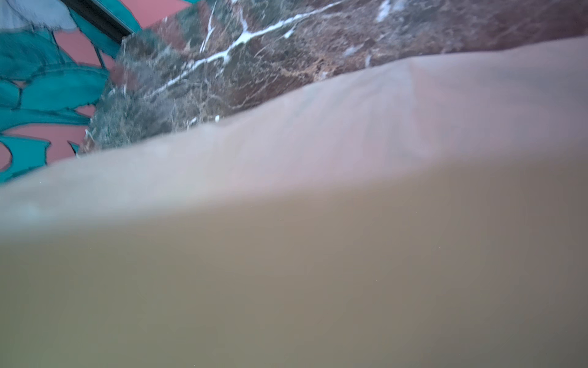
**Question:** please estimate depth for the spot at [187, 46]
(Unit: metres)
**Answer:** 0.270

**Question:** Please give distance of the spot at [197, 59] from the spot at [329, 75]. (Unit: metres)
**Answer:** 0.185

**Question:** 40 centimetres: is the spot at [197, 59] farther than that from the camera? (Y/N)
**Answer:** N

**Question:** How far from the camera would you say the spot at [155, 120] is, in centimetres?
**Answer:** 26.2

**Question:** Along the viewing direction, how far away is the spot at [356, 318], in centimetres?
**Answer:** 8.6

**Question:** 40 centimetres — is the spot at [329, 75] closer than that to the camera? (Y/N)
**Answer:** Y

